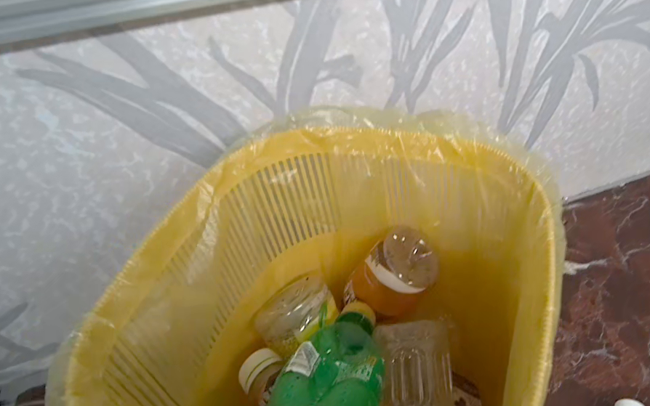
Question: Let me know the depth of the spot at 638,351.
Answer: approx. 50.1 cm

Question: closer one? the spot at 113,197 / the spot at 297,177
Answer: the spot at 297,177

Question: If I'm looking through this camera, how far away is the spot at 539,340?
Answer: approx. 23.3 cm

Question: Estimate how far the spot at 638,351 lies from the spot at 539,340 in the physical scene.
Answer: approx. 37.7 cm

